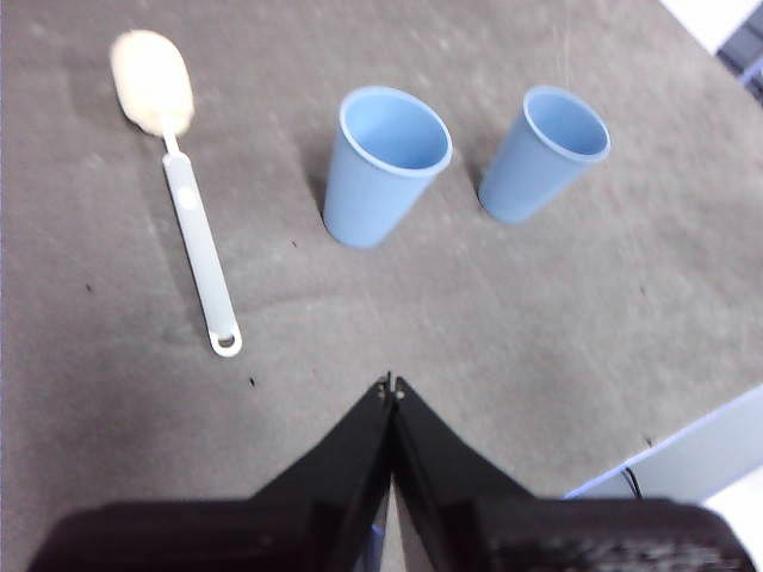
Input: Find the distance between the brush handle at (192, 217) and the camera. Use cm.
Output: 39 cm
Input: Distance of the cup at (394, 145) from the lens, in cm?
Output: 43 cm
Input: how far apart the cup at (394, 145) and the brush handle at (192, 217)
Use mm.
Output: 164 mm
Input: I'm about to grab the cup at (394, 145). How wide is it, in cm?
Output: 8 cm
